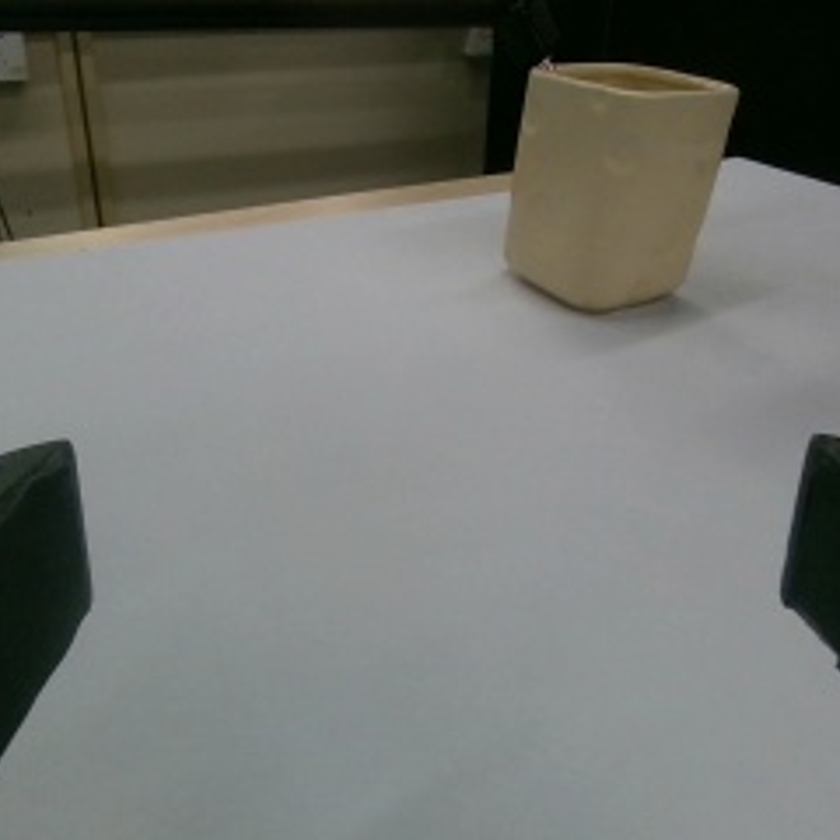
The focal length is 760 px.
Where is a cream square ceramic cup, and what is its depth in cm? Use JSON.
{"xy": [624, 124], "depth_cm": 33.9}
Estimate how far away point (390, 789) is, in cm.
17.3
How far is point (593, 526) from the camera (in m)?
0.254
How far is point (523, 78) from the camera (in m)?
1.406
